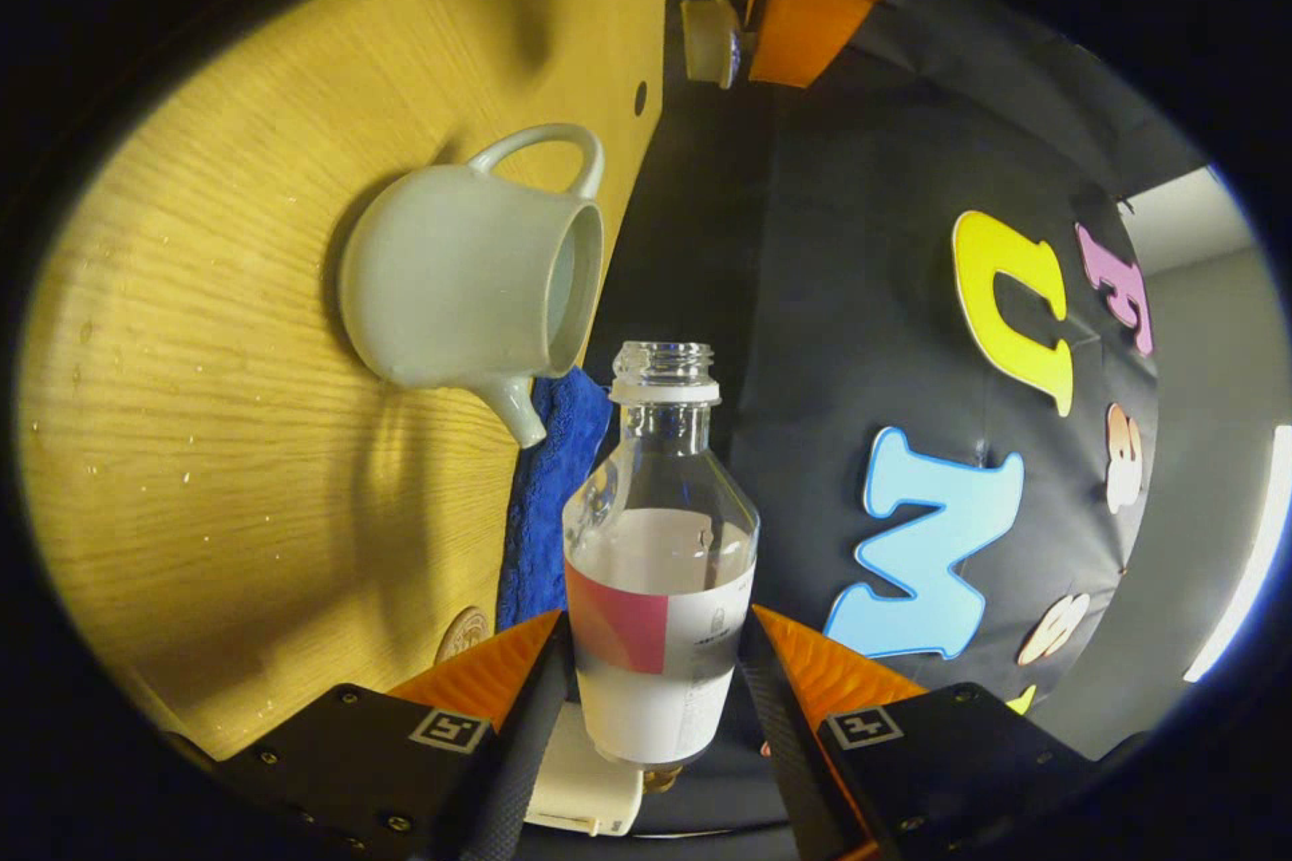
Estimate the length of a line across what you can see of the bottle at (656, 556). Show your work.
True span: about 5.1 cm
Endpoints: (565, 556), (754, 556)
Apparent span = 754 - 565 = 189 px
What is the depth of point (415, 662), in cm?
18.5
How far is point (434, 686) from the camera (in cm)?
7.8
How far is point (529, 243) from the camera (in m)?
0.08
